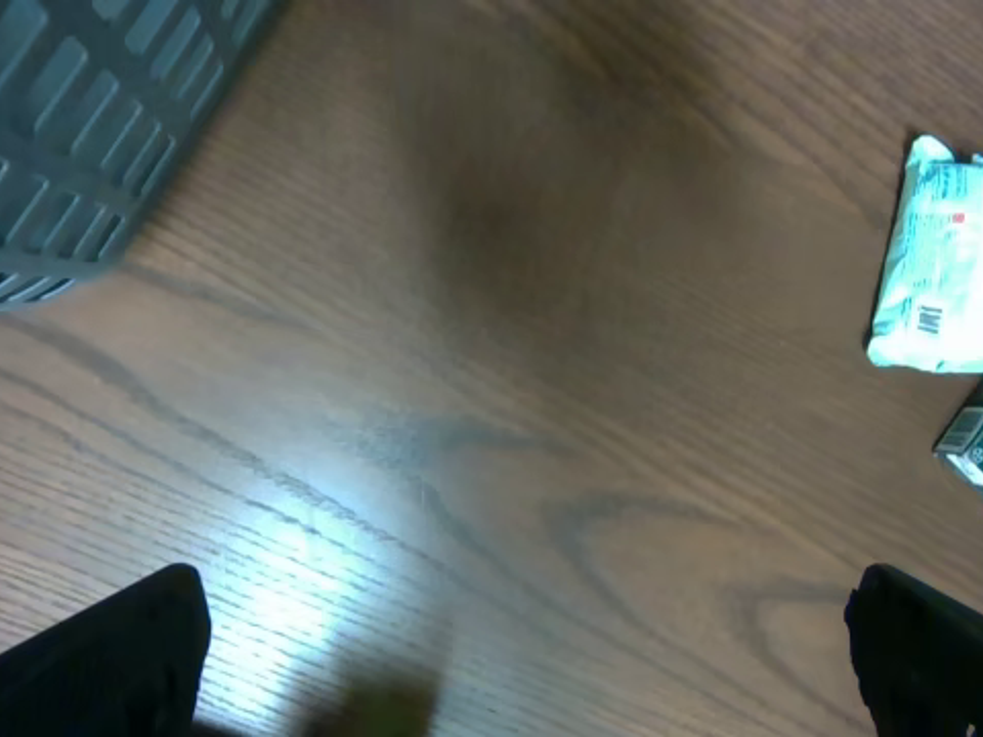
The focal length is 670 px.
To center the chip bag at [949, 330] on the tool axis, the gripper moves 22.2 cm right and 6.1 cm down.
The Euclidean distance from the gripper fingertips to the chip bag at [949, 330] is 33.8 cm.
